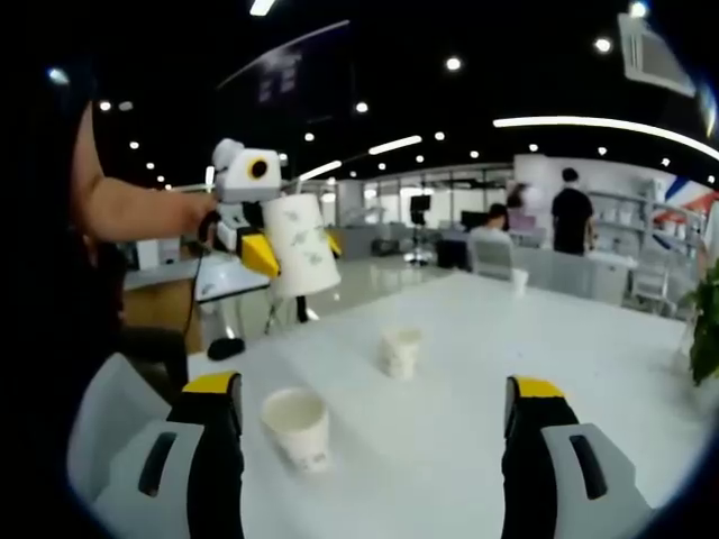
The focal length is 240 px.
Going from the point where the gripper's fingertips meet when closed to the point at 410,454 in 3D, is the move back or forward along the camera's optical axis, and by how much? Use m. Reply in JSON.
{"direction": "forward", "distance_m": 0.114}

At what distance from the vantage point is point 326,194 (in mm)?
5632

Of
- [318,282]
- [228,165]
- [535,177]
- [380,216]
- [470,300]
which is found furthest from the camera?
[380,216]

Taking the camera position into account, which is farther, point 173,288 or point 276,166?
point 173,288

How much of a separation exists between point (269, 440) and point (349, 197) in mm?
5967

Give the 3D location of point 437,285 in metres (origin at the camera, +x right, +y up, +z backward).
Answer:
(0.282, -0.054, -0.982)

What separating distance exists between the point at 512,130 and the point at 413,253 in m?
3.44

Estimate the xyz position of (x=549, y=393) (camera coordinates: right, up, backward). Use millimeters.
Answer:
(76, -51, -70)

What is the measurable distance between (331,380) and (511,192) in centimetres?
308.7

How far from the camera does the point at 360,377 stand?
415 mm

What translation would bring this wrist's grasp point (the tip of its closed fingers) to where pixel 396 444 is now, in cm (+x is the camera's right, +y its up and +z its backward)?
(2.2, -17.7, -13.4)

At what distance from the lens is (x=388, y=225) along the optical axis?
19.092 ft

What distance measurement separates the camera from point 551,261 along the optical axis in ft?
2.73

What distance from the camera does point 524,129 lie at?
304.9 centimetres

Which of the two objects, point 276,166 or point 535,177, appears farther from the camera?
point 535,177

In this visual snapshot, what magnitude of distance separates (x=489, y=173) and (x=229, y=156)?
19.097 ft

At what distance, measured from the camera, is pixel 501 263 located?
200.6 cm

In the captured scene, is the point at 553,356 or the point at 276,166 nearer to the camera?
the point at 276,166

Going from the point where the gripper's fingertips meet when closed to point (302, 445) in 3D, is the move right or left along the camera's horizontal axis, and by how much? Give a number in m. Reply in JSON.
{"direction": "left", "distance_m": 0.080}

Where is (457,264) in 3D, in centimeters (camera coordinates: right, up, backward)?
(161.4, 16.2, -423.3)

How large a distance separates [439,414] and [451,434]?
0.04m

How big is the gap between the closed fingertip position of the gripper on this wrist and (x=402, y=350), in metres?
0.28

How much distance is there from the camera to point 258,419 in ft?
0.96

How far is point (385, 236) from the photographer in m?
5.87

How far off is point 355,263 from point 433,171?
9.849 ft

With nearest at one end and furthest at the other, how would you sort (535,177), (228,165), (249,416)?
(228,165) < (249,416) < (535,177)

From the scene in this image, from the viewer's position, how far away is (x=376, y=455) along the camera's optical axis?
0.24m
